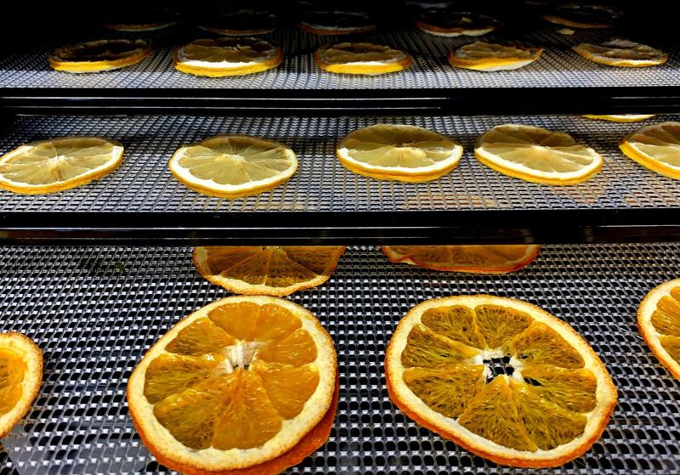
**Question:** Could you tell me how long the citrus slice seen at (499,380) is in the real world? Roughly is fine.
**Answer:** Approx. 7 cm

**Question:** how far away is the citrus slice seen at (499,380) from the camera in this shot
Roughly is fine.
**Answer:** Approx. 21 cm

